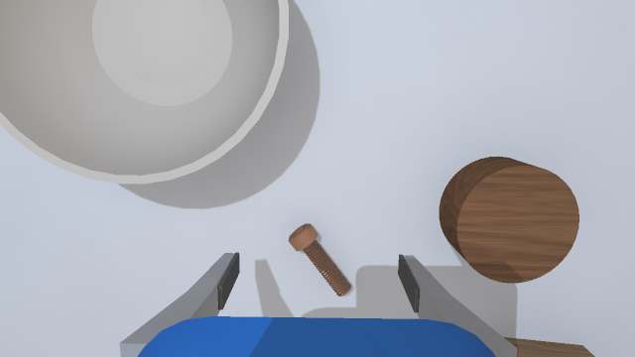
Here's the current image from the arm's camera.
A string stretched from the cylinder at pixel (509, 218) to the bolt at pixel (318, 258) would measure 3 inches.
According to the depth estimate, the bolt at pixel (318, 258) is 7 inches from the camera.
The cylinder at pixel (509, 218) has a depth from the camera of 7 inches.
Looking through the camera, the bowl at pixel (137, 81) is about 7 inches away.
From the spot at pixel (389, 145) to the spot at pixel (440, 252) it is 2 inches.
